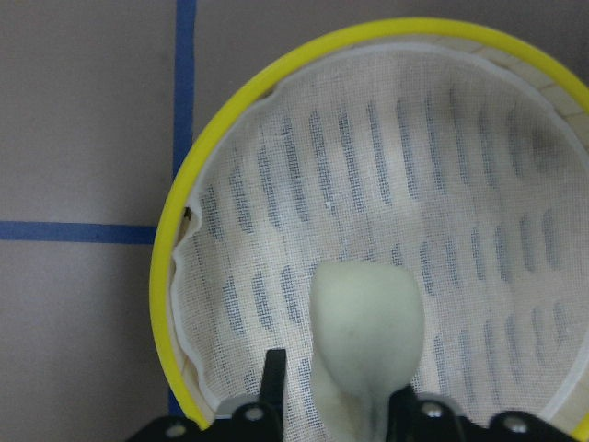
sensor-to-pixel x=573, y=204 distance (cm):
21.3
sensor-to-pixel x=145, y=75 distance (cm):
22.0
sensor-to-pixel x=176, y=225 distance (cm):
18.0
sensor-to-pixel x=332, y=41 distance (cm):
18.3
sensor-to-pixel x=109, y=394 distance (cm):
23.7
